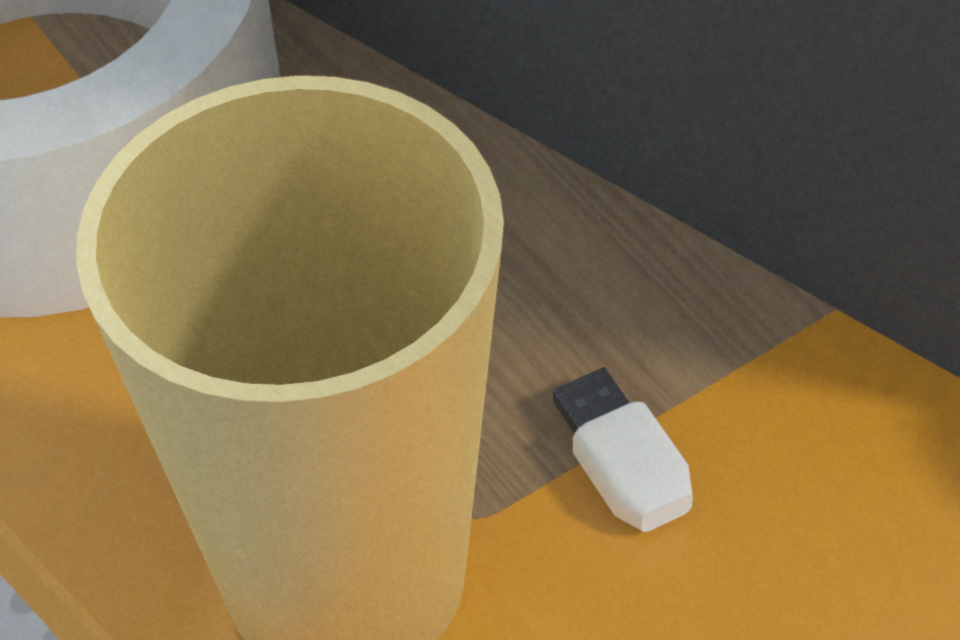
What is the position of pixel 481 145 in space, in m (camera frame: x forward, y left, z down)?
(0.475, 0.000, -0.039)

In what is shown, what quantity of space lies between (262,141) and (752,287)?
0.135 m

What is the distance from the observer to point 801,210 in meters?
0.429

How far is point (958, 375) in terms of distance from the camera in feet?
1.414

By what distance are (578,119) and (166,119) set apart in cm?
13.8

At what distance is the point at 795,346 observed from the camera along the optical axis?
43.8cm

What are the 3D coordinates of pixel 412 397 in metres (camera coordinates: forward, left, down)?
(0.318, 0.010, 0.012)

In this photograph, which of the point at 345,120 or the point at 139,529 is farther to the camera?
the point at 139,529

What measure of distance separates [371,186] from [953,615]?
5.42 inches

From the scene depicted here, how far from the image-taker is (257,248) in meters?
0.369

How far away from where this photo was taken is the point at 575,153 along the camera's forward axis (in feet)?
1.537

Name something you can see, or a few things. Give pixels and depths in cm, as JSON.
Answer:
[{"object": "plug", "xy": [624, 452], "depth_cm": 41.0}]

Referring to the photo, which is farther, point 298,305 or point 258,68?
point 258,68

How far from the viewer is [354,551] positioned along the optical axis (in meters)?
0.350

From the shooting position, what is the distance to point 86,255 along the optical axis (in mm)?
325

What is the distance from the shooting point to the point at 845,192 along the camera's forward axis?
0.416 metres

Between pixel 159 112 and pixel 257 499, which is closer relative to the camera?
pixel 257 499

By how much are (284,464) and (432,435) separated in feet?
0.080
